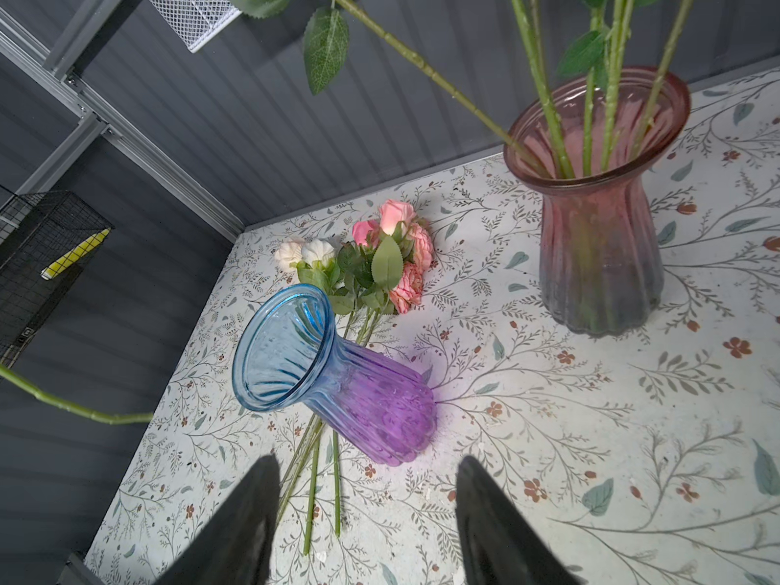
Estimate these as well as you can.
how much further does the gripper need to advance to be level with the dark reddish vase
Answer: Estimated 17.7cm.
quick check: the dark reddish vase left or right of the tool tip
Answer: right
